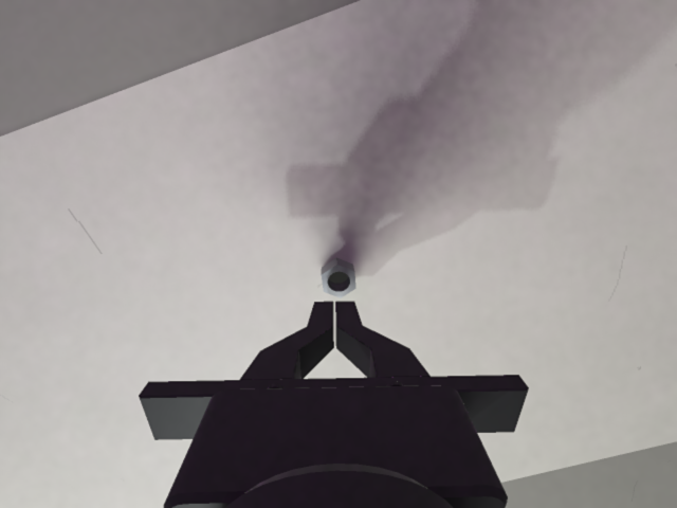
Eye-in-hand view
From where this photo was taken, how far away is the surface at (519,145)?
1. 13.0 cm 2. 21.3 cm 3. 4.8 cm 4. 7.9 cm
1

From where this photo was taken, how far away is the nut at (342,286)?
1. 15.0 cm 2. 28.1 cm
1

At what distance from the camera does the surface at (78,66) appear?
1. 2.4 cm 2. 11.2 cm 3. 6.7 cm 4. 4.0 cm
2

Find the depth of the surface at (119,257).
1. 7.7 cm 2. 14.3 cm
2

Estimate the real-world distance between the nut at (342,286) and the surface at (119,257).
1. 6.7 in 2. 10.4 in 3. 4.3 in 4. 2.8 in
3

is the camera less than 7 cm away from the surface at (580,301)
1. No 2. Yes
1

